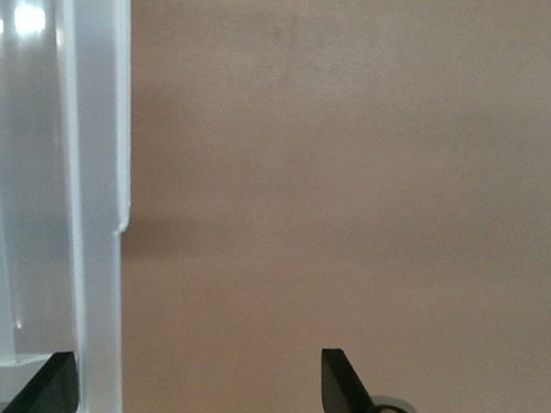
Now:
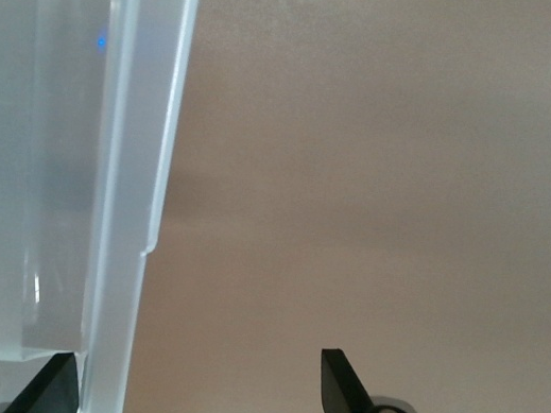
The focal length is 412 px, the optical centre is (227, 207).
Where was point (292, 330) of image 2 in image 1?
[415, 361]
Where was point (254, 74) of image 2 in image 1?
[370, 122]
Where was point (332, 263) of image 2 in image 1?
[450, 290]
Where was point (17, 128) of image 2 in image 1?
[167, 194]
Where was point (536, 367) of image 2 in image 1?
out of view
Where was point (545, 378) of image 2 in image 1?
out of view
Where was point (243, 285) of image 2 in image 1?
[367, 320]
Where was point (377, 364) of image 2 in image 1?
[501, 390]
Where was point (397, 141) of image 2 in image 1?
[503, 166]
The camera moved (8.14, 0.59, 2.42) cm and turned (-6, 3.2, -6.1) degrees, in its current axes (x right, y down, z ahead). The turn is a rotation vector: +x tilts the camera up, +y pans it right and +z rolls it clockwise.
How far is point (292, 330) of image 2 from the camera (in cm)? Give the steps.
In image 1: (415, 361)
Lens distortion: small
Corrected for the turn = (415, 361) rotated by (6, -3.2, 6.1) degrees = (368, 327)
Parallax in x = 368 - 292 = 76 px
Pixels from centre = 368 - 227 = 141 px
Depth = (focal length * move right - pixels from centre * move ahead) / parallax = (412 * 8.14 - 141 * 2.42) / 76 = (3353.68 - 341.22) / 76 = 3012.46 / 76 = 39.6 cm
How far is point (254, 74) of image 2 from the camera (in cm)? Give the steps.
In image 1: (370, 122)
Lens distortion: small
Corrected for the turn = (370, 122) rotated by (6, -3.2, 6.1) degrees = (358, 93)
Parallax in x = 358 - 254 = 104 px
Pixels from centre = 358 - 227 = 131 px
Depth = (focal length * move right - pixels from centre * move ahead) / parallax = (412 * 8.14 - 131 * 2.42) / 104 = (3353.68 - 317.02) / 104 = 3036.66 / 104 = 29.2 cm
